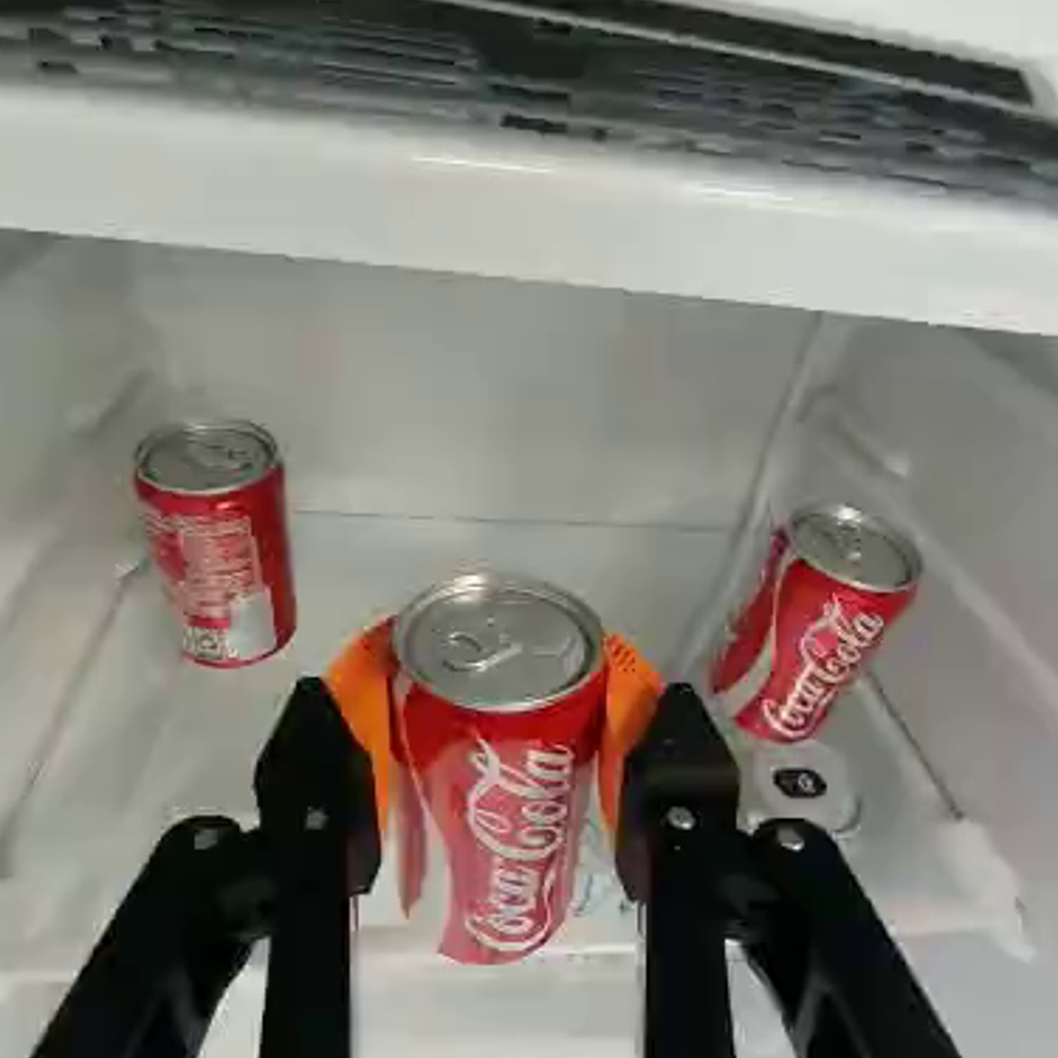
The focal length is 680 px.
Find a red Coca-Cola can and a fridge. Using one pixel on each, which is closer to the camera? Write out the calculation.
Red Coca-Cola can: pixel (836, 576), depth ≈ 26.0 cm
Fridge: pixel (599, 246), depth ≈ 9.2 cm
Comparison: 9.2 < 26.0
Answer: fridge
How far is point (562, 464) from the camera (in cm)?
42.8
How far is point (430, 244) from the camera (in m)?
0.090
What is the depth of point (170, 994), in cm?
10.0
